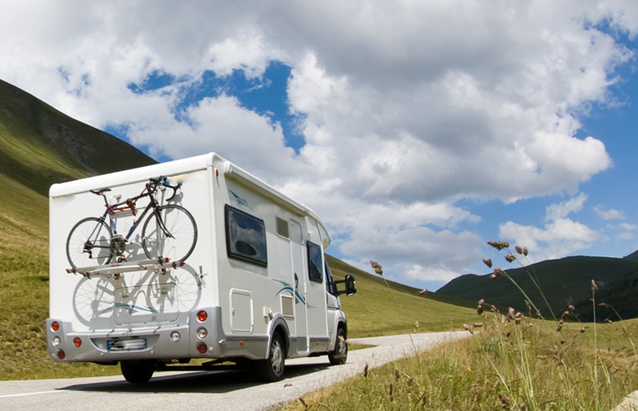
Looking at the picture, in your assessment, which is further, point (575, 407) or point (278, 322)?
point (278, 322)

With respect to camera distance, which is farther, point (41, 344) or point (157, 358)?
point (41, 344)

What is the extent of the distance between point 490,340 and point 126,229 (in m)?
6.23

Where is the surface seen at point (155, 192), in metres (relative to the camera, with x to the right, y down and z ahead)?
(-2.39, -0.19, 8.98)

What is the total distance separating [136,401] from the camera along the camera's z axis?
760 cm

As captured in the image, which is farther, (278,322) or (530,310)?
(278,322)

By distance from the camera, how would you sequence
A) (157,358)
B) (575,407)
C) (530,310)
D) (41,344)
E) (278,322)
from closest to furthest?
(575,407), (530,310), (157,358), (278,322), (41,344)

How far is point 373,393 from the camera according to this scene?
5785 mm

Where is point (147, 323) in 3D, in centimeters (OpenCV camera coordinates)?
(-241, 165, 859)

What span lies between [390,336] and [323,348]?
26.0 meters

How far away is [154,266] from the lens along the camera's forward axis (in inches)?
338

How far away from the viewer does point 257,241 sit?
966cm

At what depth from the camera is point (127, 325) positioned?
28.5 ft

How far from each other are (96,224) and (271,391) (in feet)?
11.9

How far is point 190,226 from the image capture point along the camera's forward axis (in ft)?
28.3

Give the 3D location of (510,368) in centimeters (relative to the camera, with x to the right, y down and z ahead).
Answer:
(228, 193, 727)

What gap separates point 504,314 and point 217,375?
7609mm

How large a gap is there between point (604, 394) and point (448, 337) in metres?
17.8

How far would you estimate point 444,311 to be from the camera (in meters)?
70.1

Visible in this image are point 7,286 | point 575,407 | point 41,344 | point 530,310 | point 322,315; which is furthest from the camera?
point 7,286

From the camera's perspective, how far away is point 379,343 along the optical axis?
2656 cm

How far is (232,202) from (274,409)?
3.55 meters

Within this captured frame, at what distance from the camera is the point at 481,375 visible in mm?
6188
